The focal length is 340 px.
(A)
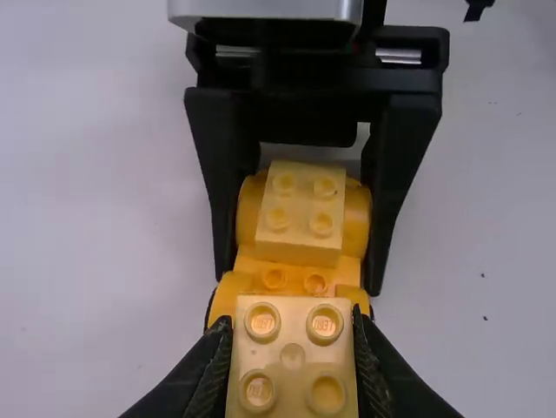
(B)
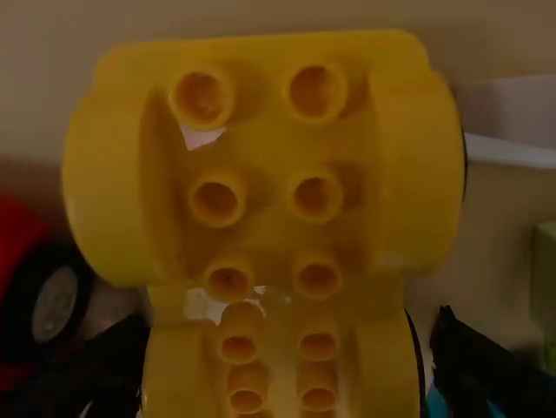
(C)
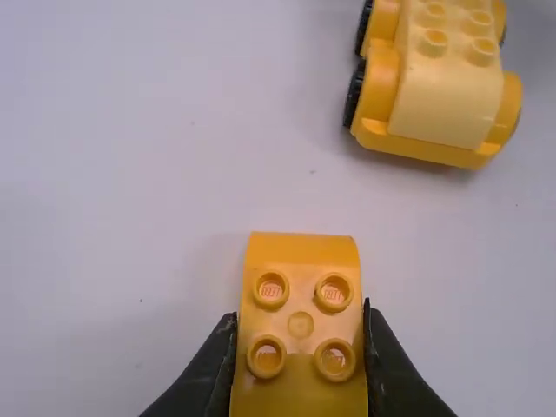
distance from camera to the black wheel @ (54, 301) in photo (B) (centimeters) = 7.9
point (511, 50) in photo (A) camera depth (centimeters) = 25.8
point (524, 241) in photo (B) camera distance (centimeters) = 8.6
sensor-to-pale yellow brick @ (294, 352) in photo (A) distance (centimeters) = 8.8
